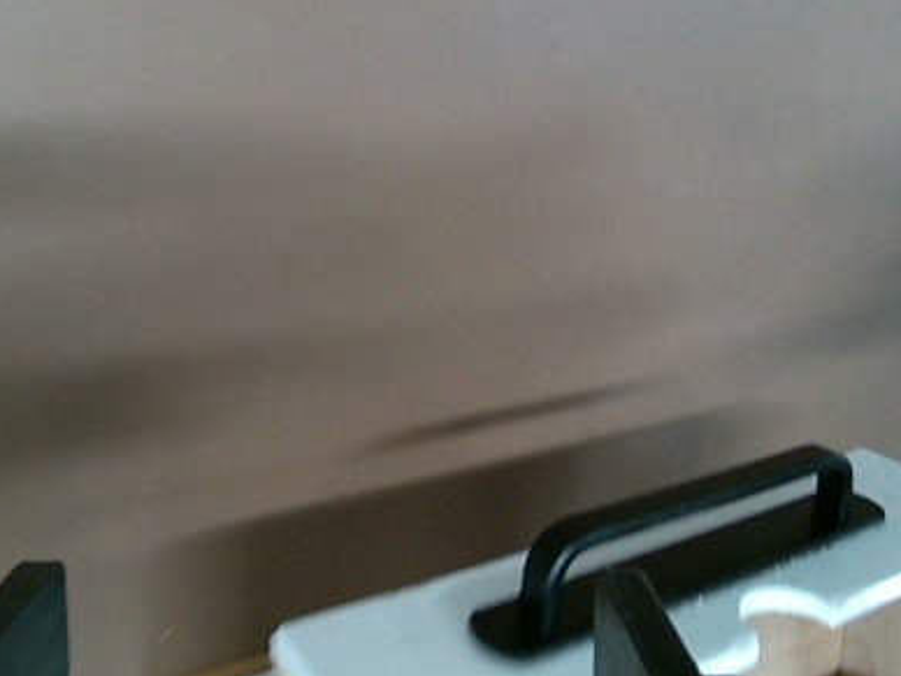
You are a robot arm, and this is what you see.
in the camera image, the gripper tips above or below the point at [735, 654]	Above.
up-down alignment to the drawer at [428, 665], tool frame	Down 8.5 cm.
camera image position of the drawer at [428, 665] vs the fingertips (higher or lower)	Lower.
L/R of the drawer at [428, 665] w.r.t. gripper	Right.
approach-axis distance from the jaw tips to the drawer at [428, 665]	11.9 cm.
